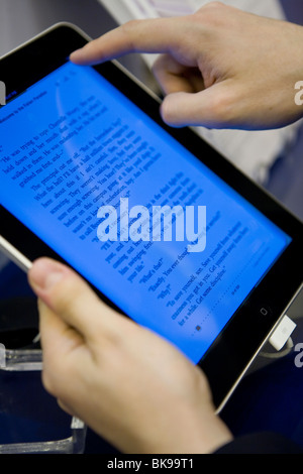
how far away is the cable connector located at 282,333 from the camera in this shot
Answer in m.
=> 0.413 m
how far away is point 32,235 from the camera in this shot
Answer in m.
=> 0.337 m
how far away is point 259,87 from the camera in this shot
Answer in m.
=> 0.415 m
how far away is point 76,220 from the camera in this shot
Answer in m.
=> 0.351 m
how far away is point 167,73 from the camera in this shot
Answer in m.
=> 0.453 m
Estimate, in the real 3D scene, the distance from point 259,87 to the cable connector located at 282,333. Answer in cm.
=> 17.1 cm
